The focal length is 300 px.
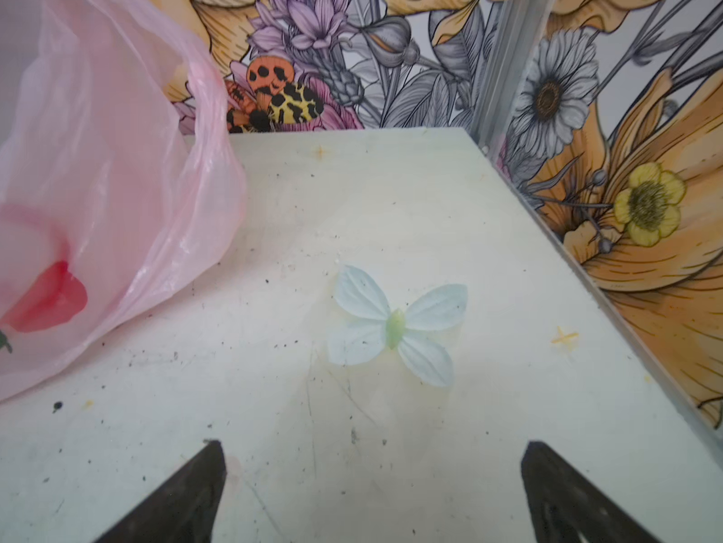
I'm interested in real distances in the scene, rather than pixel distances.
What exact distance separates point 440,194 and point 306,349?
211 millimetres

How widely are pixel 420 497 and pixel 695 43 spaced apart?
1.119 ft

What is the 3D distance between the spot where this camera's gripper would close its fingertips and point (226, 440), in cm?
11.3

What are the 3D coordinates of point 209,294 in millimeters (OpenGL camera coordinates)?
(-112, -17, -232)

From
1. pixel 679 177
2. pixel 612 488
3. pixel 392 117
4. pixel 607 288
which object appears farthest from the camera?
pixel 392 117

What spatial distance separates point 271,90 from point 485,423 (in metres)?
0.393

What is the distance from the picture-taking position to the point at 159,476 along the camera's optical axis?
0.156 meters

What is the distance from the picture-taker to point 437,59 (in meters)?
0.388

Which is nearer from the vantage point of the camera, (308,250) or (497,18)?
(308,250)

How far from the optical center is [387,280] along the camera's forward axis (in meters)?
0.246

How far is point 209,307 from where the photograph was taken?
0.225 meters

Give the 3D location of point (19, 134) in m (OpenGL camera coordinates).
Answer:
(-0.161, 0.060, -0.155)

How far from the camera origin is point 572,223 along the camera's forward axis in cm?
33.0

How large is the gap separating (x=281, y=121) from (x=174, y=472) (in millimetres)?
367

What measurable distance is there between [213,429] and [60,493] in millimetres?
71

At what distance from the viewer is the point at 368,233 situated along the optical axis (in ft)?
0.926

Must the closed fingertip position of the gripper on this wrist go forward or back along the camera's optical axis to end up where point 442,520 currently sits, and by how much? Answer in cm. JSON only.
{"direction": "forward", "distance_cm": 5.3}

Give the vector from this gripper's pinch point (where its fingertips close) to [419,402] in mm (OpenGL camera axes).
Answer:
(33, -21, -91)

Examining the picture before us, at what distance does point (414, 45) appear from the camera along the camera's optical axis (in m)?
0.373

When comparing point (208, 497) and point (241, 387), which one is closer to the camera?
point (208, 497)

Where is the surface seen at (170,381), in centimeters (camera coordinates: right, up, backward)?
(-11.6, -6.3, -18.9)

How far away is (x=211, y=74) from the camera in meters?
0.177

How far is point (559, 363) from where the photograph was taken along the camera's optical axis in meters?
0.203

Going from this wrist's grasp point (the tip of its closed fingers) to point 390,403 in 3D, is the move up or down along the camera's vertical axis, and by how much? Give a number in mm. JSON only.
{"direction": "down", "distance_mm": 21}

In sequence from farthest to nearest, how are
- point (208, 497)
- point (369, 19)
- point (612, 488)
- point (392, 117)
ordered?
point (392, 117) > point (369, 19) > point (612, 488) > point (208, 497)

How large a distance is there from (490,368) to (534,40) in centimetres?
37.1

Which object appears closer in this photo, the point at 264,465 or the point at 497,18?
the point at 264,465
